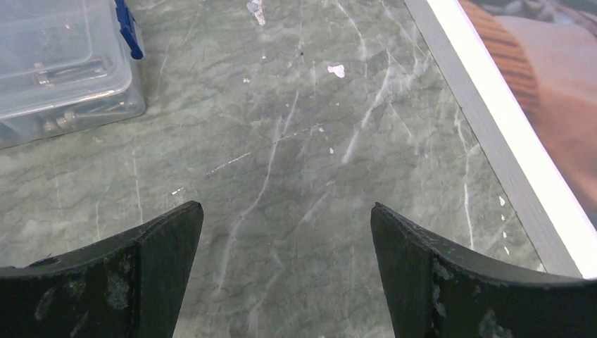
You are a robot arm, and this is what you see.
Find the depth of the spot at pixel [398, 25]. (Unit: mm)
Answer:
around 231 mm
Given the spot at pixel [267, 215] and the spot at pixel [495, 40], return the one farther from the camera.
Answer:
the spot at pixel [495, 40]
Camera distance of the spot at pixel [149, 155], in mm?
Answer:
around 181 mm
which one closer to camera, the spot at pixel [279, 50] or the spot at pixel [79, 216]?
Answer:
the spot at pixel [79, 216]
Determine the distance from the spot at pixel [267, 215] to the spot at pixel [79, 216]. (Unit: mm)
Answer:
around 104 mm
